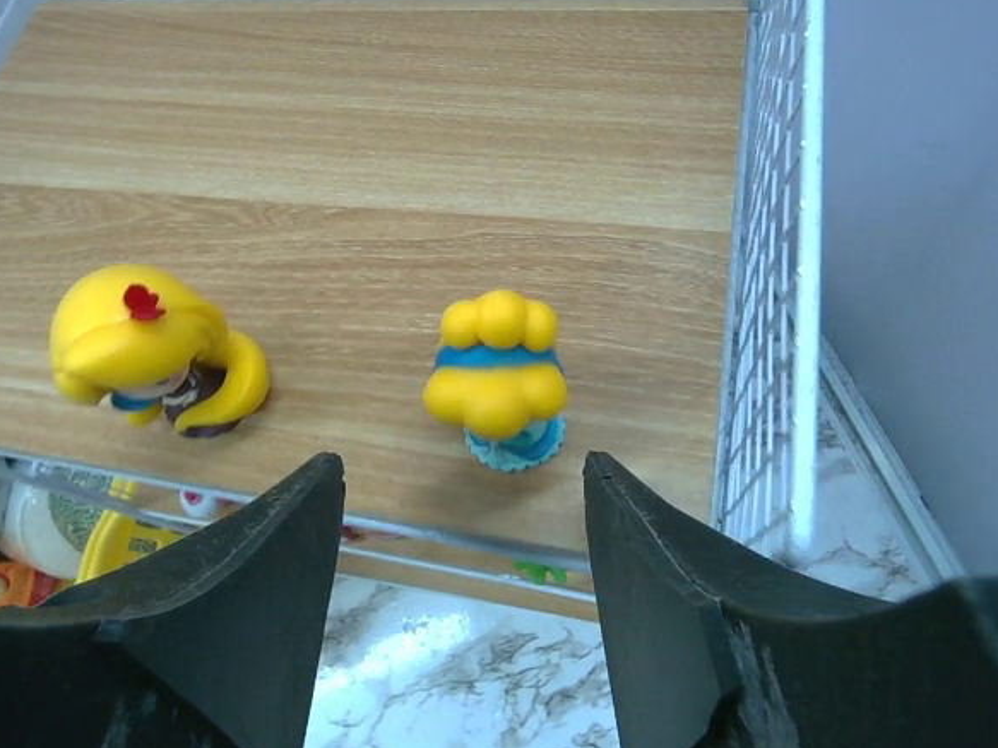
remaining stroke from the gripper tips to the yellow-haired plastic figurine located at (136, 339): 0.7 inches
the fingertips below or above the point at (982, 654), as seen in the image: Above
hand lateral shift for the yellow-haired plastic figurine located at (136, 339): Left by 2.8 inches
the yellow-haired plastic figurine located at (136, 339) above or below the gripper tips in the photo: Above
